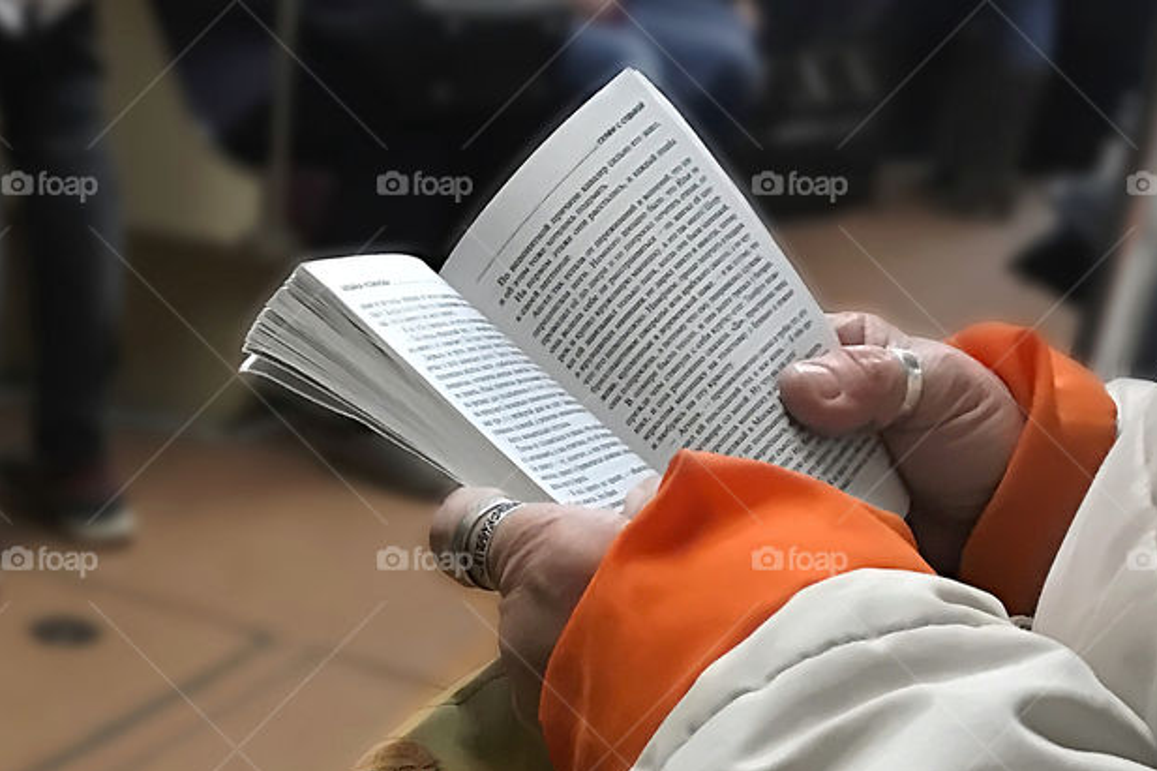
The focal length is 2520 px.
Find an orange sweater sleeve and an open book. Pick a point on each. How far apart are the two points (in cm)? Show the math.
Orange sweater sleeve: pixel (692, 603), depth ≈ 79.6 cm
Open book: pixel (574, 323), depth ≈ 92.5 cm
Difference across the image ≈ 11.0 cm
Depth difference = 92.5 − 79.6 = 12.9 cm
Straight-line distance = √(difference across the image² + depth difference²) = √(11.0² + 12.9²) = 17.0 cm
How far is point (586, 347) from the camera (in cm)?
92.5
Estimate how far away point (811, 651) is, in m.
0.765
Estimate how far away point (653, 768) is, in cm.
78.0
